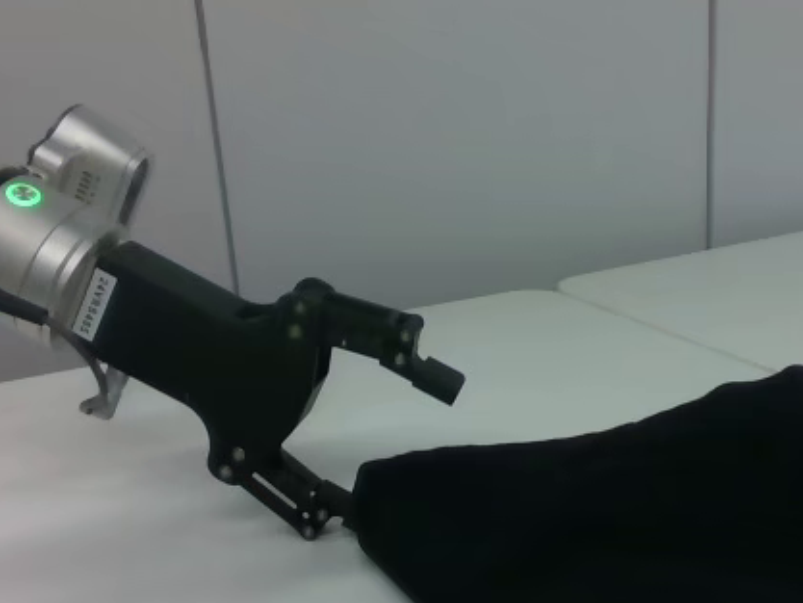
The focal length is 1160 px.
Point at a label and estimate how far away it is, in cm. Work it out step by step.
Pixel: (103, 284)
Endpoints: (82, 335), (107, 275)
Apparent size = √((107 − 82)² + (335 − 275)²) = 65 px
Actual size ≈ 2.6 cm
Distance from the camera = focal length × actual size / apparent size = 1160 × 2.6 / 65 = 46.4 cm
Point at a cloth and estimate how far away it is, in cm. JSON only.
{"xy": [711, 598], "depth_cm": 41.9}
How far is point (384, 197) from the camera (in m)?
0.89
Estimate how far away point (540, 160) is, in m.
0.92
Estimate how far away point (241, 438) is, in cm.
46.4
